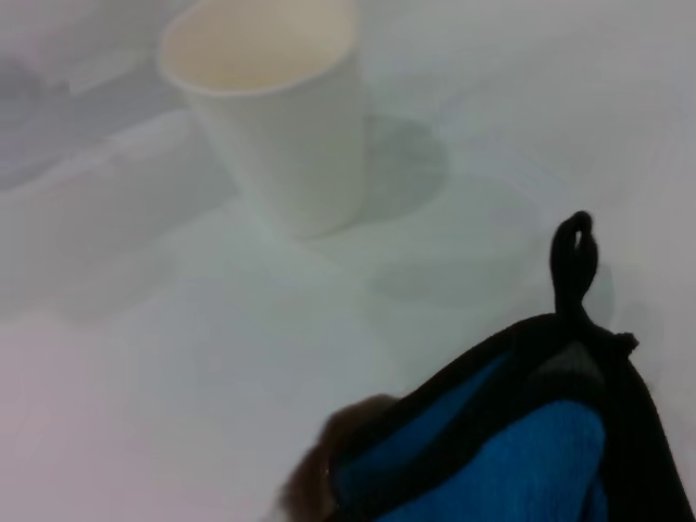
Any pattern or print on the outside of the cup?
None, plain white
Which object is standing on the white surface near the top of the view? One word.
Cup
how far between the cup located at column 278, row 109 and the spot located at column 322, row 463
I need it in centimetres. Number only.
11.7
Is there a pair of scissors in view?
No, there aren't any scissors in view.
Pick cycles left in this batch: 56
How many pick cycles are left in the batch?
There are 56 pick cycles left.
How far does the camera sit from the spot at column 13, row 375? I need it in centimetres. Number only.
25.7
